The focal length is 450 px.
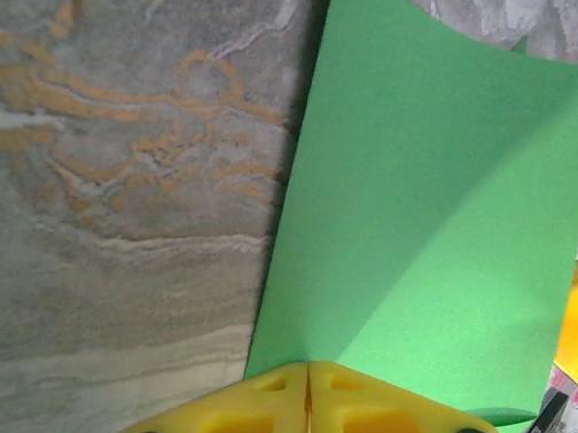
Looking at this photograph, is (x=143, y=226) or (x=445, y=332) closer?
(x=143, y=226)

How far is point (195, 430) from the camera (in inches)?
2.58

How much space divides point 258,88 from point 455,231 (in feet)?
0.221

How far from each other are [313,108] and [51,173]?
0.125ft

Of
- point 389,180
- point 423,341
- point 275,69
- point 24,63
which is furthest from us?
point 423,341

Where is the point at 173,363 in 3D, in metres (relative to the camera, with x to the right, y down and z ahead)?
(-0.017, 0.022, 0.068)

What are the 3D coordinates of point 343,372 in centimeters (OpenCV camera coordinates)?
(1.0, 2.9, 8.2)

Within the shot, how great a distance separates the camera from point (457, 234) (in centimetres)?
10.8

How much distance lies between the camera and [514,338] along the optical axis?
130mm

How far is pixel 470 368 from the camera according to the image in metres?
0.128

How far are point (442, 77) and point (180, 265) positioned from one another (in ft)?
0.202

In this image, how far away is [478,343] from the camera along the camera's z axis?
0.126 m

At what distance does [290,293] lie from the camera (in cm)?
8.0

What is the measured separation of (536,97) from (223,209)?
0.087 meters

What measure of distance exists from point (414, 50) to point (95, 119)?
57 millimetres

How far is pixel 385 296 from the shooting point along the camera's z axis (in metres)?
0.100

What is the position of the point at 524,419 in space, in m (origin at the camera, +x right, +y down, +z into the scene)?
(0.078, 0.067, 0.145)

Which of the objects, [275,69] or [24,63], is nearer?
[24,63]

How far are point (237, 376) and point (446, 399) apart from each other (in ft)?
0.248

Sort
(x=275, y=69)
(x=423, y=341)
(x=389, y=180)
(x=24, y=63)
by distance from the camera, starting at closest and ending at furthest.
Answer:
(x=24, y=63) < (x=275, y=69) < (x=389, y=180) < (x=423, y=341)

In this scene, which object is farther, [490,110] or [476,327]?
[476,327]

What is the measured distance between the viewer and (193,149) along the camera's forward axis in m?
0.058

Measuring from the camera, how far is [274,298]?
7.8 centimetres
